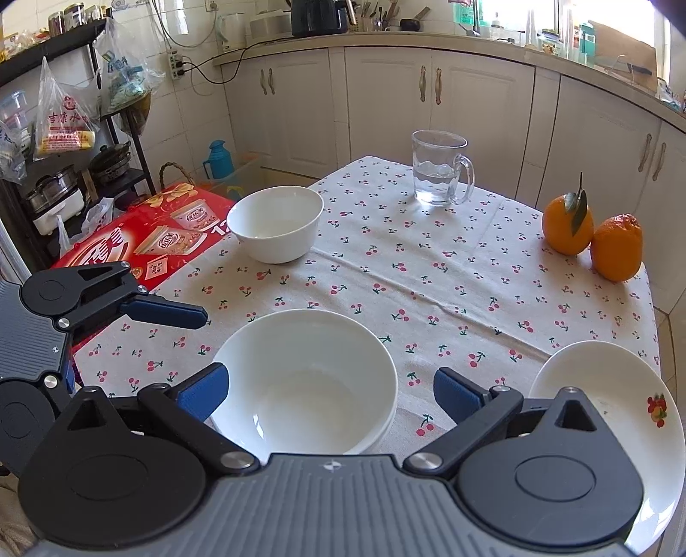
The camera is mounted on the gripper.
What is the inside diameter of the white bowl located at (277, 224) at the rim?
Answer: approx. 10.4 cm
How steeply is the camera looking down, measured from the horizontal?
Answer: approx. 42°
